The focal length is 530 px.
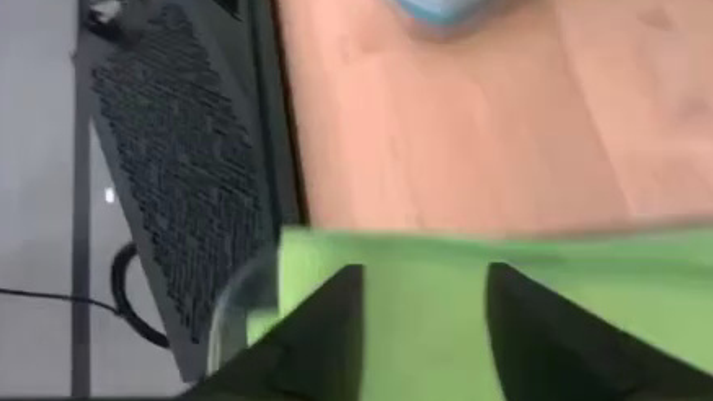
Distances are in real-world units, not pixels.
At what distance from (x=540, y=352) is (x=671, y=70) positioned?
222 millimetres

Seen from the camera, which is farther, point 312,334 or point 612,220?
point 612,220

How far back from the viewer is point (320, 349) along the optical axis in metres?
0.069

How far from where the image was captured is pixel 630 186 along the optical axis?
235 millimetres

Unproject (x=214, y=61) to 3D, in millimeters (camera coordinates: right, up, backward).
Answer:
(-172, 170, -651)

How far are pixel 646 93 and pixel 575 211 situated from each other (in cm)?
6.6

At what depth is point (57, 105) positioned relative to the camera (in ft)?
5.711

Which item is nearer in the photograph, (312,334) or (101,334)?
(312,334)

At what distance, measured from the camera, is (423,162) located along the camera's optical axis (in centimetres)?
28.0

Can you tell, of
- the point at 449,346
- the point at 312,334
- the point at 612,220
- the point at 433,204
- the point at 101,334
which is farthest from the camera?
the point at 101,334

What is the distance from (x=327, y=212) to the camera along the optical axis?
0.964ft

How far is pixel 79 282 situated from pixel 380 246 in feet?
5.018

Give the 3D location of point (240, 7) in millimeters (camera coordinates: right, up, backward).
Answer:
(-74, 124, -342)

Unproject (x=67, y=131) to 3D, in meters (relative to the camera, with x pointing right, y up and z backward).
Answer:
(-0.903, 0.217, -1.686)

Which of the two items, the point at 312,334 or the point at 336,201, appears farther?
the point at 336,201

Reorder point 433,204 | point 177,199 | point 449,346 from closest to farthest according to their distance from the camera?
point 449,346
point 433,204
point 177,199

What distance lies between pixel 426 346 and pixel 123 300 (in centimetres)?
130.5

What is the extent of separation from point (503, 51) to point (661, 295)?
0.172 meters

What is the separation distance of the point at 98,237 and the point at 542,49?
4.943 ft

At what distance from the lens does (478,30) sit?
0.287m

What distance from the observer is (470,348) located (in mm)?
185

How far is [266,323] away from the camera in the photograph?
0.184 meters

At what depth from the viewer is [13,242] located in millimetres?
1646
